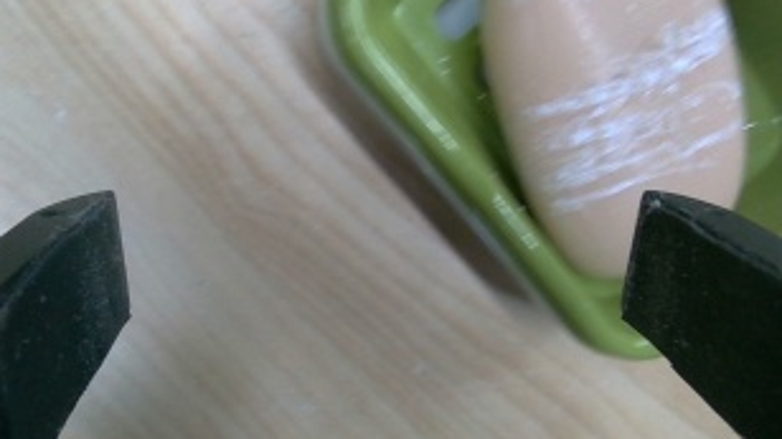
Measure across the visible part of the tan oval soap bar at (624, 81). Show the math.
Real size ≈ 5.8 cm
Edge pixels: (501, 120), (734, 47)
Apparent size = sqrt((734 - 501)^2 + (120 - 47)^2) = 244 px
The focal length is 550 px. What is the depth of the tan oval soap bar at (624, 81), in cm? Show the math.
Depth = focal length * real size / apparent size = 550 * 5.8 / 244 = 13.1 cm
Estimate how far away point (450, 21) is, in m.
0.141
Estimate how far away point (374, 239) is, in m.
0.159
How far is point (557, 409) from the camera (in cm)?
17.7
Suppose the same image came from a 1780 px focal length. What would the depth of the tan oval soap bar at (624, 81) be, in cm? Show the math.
Depth = focal length * real size / apparent size = 1780 * 5.8 / 244 = 42.3 cm
